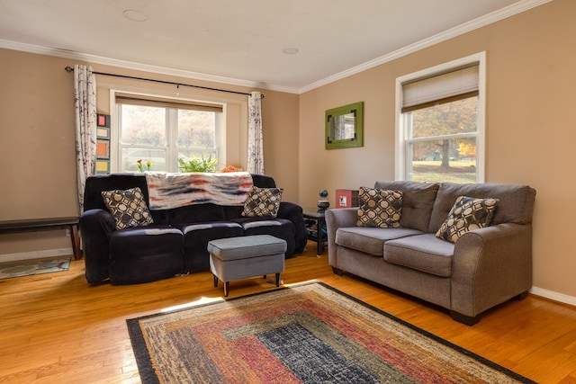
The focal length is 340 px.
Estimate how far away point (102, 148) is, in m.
4.355
